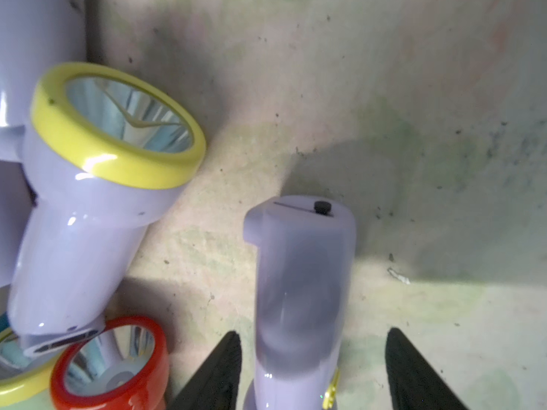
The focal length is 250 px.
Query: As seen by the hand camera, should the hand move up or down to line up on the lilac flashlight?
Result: up
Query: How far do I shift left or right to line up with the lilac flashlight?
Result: left 0.002 meters
